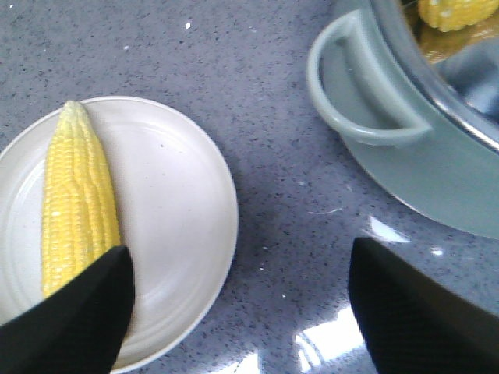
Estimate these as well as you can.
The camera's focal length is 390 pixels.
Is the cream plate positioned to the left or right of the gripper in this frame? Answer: Left
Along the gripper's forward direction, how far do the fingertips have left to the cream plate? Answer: About 7 in
